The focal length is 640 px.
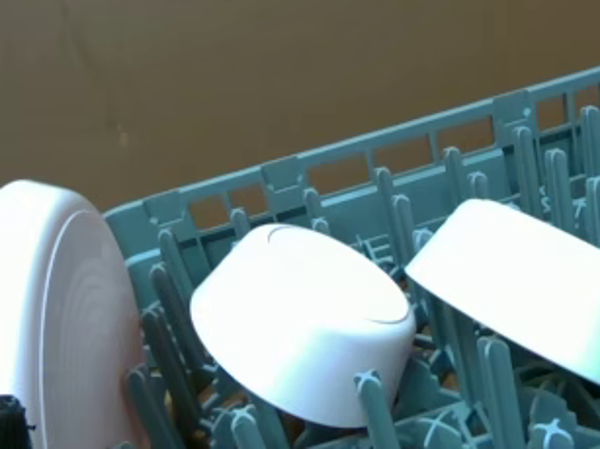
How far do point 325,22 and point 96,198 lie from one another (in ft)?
0.903

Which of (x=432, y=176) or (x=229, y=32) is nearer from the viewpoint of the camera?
(x=432, y=176)

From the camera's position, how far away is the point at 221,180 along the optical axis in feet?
1.616

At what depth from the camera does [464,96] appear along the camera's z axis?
0.590m

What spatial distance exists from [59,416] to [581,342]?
0.654ft

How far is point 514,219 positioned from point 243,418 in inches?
5.70

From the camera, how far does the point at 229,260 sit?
1.088 feet

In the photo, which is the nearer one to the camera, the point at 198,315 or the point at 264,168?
the point at 198,315

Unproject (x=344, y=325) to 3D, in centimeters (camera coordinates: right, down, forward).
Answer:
(2.1, 4.6, 29.3)

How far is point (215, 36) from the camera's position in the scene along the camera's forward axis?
55.9 centimetres

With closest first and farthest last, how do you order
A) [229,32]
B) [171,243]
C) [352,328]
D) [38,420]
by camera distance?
[38,420], [352,328], [171,243], [229,32]

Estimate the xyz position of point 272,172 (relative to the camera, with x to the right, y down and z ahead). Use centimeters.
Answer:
(-2.0, -4.0, 49.3)

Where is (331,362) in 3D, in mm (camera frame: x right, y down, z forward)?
(15, 62, 288)

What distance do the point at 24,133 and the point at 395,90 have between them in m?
0.346

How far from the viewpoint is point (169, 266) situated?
19.18 inches

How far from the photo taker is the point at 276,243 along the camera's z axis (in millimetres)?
328

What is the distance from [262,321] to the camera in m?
0.294

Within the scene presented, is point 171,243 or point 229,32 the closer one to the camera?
point 171,243

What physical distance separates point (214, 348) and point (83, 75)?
36.9 cm

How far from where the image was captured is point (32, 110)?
58.3 centimetres

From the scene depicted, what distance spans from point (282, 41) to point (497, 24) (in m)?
0.196

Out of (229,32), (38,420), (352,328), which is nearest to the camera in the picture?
(38,420)

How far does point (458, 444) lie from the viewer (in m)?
0.308
